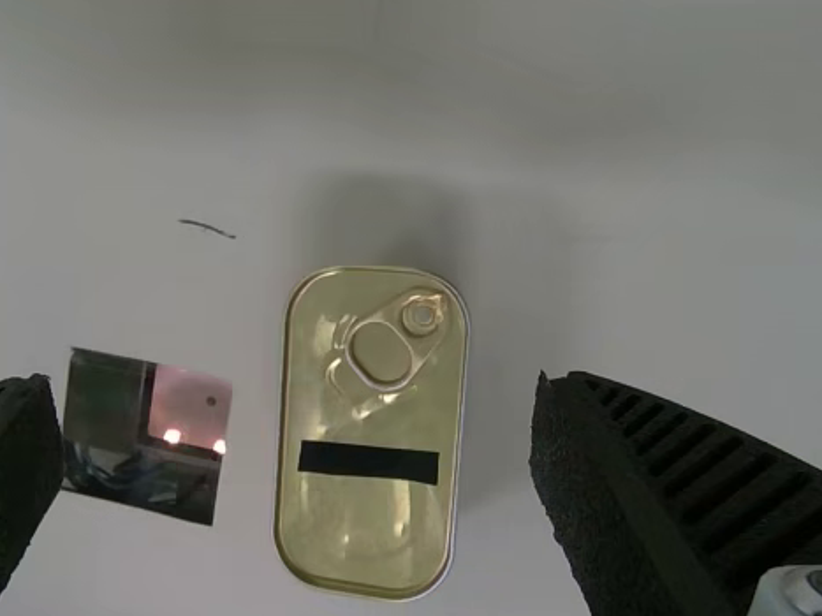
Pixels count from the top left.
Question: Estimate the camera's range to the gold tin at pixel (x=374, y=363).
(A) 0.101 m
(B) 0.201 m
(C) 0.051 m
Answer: (B)

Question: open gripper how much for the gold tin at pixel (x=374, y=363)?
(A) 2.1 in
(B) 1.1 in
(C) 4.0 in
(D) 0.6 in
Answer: (A)

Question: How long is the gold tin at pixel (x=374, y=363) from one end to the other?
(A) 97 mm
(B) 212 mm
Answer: (A)

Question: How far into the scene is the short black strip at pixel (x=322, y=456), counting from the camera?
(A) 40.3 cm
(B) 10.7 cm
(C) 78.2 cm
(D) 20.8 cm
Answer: (D)

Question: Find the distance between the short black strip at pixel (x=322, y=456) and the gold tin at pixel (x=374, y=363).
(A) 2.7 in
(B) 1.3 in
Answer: (B)

